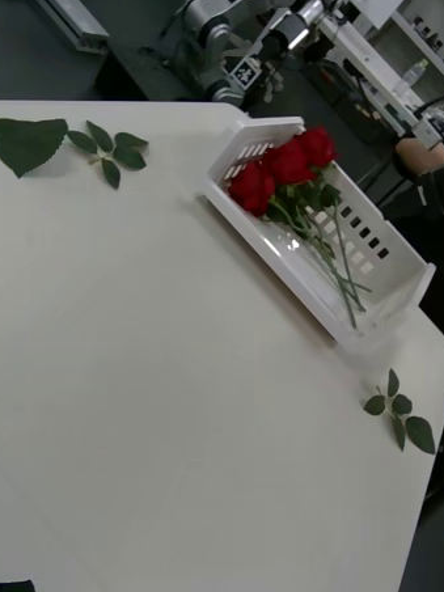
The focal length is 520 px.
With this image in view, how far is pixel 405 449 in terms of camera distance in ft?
2.28

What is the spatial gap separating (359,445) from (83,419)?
1.211 ft

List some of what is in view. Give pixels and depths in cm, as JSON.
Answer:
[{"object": "table", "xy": [176, 355], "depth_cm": 54.7}]

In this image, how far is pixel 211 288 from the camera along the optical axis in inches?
25.99

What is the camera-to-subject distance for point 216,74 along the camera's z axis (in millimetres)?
2345

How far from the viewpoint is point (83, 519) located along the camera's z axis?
37.8cm

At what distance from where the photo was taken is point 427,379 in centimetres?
87.7

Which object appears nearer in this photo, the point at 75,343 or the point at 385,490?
the point at 75,343

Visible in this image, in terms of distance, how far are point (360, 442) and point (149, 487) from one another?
1.069 ft

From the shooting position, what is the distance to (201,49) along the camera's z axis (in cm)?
212.6

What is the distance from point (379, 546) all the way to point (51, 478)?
37.2cm

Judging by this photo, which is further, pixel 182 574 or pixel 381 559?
pixel 381 559

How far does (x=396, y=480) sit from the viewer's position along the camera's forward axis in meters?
0.64

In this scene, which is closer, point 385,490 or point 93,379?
point 93,379

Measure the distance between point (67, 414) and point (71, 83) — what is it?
2.17 meters

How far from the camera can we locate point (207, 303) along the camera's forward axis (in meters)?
0.64

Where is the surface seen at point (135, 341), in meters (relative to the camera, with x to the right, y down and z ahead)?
(-0.087, 0.047, 0.526)

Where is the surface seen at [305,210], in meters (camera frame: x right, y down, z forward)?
(0.140, -0.142, 0.865)
